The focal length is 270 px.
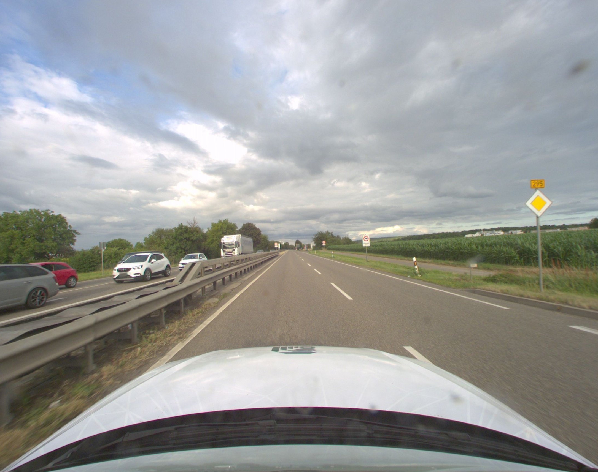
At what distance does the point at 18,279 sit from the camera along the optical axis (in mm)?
7573

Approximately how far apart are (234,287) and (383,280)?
676 cm

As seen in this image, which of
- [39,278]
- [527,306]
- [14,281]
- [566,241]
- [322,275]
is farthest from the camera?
[566,241]

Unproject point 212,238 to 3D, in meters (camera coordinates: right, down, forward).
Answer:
(-21.43, 0.76, 65.11)

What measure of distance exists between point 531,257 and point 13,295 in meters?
26.0

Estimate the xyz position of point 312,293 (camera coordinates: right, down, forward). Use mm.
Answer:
(456, 1892, 8854)

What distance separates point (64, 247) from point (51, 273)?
210 ft

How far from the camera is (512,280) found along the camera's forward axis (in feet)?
39.5

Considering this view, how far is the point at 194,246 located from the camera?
4670cm

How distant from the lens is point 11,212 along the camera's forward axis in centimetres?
5221

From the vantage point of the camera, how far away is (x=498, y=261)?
19927mm

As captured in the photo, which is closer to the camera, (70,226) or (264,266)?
(264,266)

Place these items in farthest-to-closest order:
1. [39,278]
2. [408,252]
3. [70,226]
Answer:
[70,226]
[408,252]
[39,278]

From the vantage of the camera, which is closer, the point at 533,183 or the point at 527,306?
the point at 527,306

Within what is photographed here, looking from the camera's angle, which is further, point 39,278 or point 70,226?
point 70,226

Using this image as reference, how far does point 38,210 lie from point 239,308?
71539 mm

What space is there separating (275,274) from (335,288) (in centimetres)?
638

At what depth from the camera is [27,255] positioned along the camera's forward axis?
49.6 metres

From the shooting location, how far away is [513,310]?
639 cm

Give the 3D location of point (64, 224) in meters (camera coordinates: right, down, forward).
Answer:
(-51.60, -2.53, 57.19)

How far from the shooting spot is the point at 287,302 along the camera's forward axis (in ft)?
24.0

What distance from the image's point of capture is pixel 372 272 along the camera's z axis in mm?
16155

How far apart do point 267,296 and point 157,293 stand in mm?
4025
